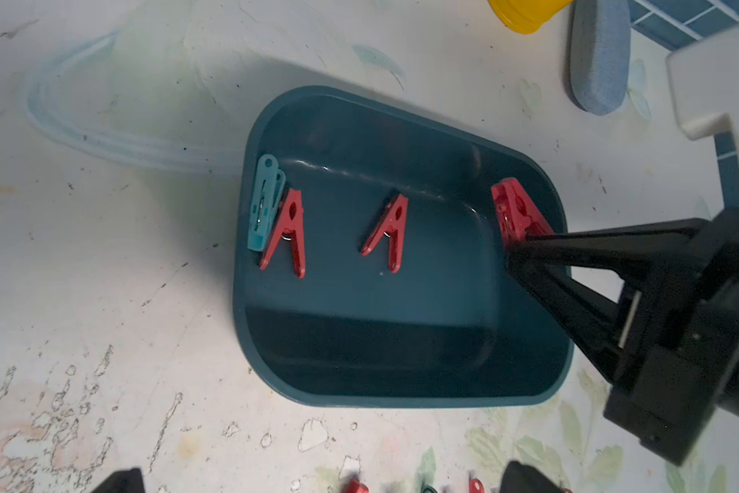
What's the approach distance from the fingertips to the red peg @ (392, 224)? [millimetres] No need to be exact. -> It's 203 millimetres.
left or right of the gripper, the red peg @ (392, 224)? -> Easy: right.
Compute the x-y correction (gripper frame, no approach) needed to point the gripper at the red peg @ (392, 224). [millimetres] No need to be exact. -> It's 52 millimetres right and 25 millimetres down.
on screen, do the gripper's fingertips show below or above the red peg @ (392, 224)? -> The gripper's fingertips appear below the red peg @ (392, 224) in the image.
